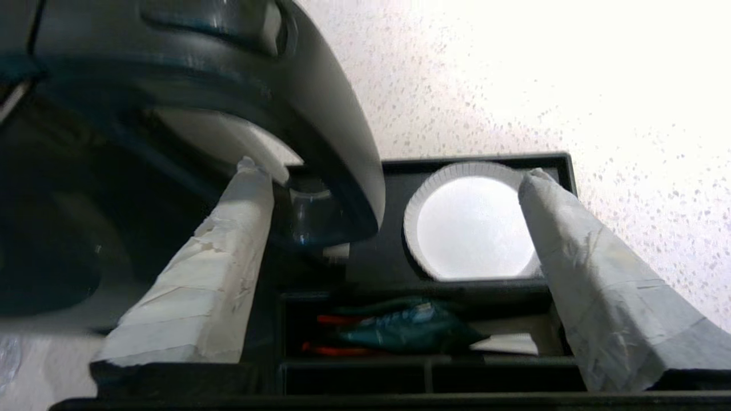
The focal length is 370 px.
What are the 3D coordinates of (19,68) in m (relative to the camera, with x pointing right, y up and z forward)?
(-0.075, 0.030, 0.078)

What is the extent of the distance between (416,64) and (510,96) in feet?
0.292

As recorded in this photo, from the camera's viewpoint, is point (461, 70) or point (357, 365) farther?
point (461, 70)

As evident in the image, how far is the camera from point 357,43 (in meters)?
0.358

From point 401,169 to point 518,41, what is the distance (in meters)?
0.165

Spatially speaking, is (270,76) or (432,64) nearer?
(270,76)

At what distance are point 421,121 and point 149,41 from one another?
259mm

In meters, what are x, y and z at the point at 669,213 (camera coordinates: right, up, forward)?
(0.213, -0.004, 0.257)

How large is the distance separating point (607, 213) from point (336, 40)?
0.286 m

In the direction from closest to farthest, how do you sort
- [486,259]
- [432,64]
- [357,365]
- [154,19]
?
[154,19] → [357,365] → [486,259] → [432,64]

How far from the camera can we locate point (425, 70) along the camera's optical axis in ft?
1.093

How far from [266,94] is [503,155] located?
23.2cm

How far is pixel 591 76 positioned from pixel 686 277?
16.9 cm

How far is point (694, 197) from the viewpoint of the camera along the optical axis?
257 mm

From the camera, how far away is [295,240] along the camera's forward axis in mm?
177

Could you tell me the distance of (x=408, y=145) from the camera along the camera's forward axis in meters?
0.308

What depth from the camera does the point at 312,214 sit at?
0.177m

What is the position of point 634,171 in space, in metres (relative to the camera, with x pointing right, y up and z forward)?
(0.199, 0.027, 0.271)

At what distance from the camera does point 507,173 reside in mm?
272

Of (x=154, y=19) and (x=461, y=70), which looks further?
(x=461, y=70)

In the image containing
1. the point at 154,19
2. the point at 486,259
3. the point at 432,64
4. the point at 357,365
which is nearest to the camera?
the point at 154,19

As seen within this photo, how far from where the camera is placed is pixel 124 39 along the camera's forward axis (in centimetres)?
7.6

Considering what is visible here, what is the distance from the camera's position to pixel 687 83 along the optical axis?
0.287 m
